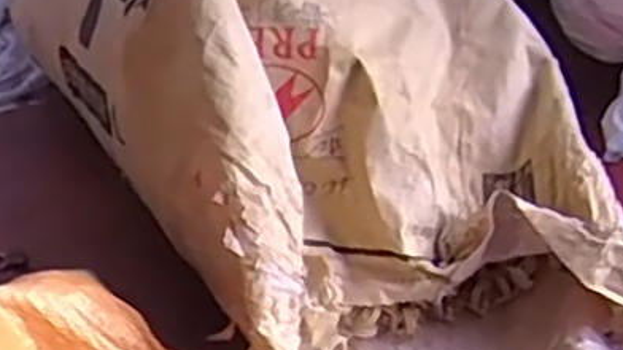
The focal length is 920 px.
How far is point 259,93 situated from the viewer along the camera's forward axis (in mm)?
609

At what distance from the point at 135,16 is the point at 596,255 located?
0.379 meters

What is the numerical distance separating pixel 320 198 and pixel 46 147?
0.384m

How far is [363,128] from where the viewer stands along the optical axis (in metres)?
0.693

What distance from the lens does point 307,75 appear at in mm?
695

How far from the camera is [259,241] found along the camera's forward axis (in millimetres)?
553

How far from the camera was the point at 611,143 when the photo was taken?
86.0 cm

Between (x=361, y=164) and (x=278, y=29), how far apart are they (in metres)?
0.117

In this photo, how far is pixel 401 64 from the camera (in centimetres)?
71.8

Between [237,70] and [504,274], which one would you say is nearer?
[237,70]

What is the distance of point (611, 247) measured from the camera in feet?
2.046

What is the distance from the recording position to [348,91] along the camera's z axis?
2.290 feet

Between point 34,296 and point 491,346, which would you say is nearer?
point 34,296

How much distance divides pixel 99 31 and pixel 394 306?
0.334m

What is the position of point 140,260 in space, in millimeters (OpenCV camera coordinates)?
(-141, 70, 750)

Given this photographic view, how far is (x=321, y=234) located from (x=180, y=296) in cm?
12.0

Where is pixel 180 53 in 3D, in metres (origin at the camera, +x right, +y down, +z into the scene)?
(-0.092, -0.084, 0.644)

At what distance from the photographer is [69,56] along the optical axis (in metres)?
0.844

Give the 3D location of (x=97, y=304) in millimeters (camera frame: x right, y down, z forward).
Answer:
(-137, 83, 580)

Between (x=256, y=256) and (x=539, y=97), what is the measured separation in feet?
1.095
